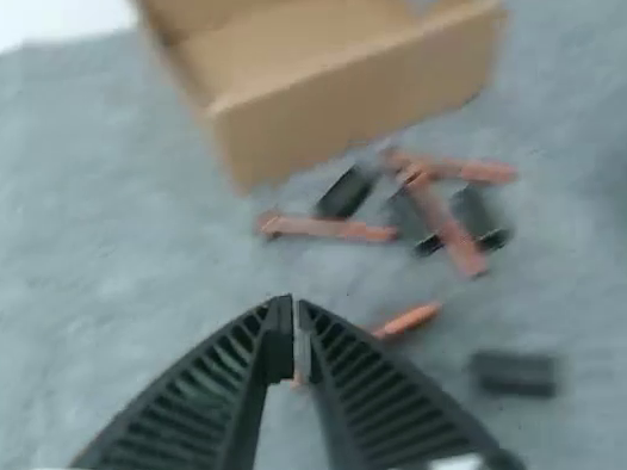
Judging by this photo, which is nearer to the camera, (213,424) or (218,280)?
(213,424)

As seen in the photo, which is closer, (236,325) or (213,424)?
(213,424)

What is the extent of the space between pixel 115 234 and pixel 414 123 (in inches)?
7.71

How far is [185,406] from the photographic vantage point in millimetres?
94

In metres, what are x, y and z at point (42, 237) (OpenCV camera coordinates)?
(-0.154, 0.002, 0.311)

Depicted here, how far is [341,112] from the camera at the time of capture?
30.8 centimetres

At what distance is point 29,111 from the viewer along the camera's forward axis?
38.7cm

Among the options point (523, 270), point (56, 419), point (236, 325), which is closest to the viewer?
point (236, 325)

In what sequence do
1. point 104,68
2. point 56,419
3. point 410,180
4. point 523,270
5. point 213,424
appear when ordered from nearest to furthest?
point 213,424, point 56,419, point 523,270, point 410,180, point 104,68

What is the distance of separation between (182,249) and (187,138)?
3.63 inches

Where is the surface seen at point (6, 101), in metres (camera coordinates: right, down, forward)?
(-0.224, -0.097, 0.397)

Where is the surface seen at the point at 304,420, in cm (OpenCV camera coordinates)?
(-0.4, 8.0, 23.5)

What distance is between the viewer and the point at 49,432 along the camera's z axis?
242 millimetres

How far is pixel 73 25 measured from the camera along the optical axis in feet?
1.446

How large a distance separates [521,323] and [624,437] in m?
0.060

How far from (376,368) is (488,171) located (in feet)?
0.750

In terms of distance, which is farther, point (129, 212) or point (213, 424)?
point (129, 212)

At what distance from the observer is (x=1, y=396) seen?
0.254 m

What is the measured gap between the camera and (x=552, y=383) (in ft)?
0.725

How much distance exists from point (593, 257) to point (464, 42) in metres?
0.141

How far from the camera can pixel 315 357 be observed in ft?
0.366

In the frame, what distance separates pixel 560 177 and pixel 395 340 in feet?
0.474

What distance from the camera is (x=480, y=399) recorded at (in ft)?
0.768
